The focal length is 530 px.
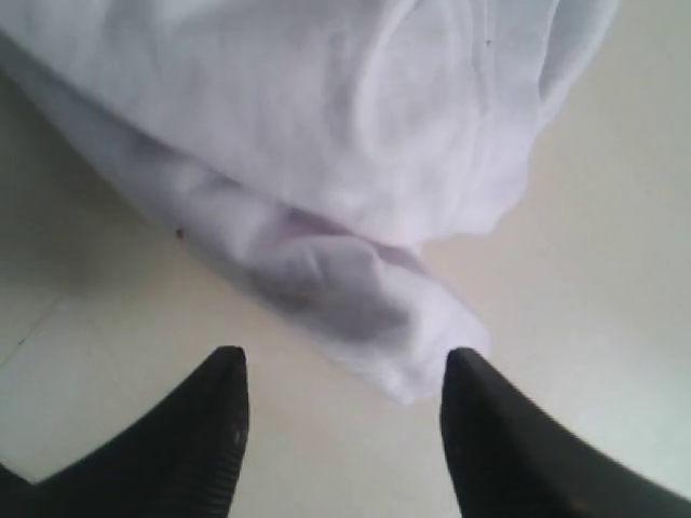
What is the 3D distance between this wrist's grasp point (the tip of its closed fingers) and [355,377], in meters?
0.05

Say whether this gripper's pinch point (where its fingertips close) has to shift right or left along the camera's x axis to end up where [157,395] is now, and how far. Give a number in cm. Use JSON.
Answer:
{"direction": "left", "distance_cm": 5.3}

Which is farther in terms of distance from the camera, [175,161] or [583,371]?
[583,371]

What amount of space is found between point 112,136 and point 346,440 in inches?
4.38

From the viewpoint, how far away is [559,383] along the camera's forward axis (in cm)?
18.5

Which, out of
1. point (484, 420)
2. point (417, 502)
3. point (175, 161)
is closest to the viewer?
point (484, 420)

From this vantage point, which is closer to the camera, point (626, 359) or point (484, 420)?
point (484, 420)

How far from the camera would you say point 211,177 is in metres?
0.13

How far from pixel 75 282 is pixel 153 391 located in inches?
1.47

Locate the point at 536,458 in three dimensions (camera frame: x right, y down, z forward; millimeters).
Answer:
(27, 31, 75)

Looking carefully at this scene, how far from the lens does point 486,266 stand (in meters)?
0.17

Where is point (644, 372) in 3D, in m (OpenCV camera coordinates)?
(0.108, 0.048, 0.194)

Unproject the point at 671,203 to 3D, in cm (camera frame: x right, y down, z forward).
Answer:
(11.6, -1.3, 19.0)

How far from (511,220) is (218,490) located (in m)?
0.12

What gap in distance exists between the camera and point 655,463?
0.20m

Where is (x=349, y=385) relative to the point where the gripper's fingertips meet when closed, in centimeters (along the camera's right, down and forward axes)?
(0.2, 1.4, 4.6)

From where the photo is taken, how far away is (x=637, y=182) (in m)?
0.19

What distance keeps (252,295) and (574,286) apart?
11.0 centimetres

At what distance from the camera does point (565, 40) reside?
0.17m

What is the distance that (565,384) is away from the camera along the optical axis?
0.610ft

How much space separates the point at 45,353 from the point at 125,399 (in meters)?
0.03

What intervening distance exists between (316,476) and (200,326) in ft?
0.20

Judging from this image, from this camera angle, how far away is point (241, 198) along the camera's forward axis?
128mm

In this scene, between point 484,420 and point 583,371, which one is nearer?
point 484,420

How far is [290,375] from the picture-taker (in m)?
0.16

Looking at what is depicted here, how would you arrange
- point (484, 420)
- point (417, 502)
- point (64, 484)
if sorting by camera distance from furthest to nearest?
point (417, 502) > point (484, 420) > point (64, 484)

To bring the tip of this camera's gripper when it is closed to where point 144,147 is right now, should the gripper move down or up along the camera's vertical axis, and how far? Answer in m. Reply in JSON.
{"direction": "up", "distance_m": 0.053}
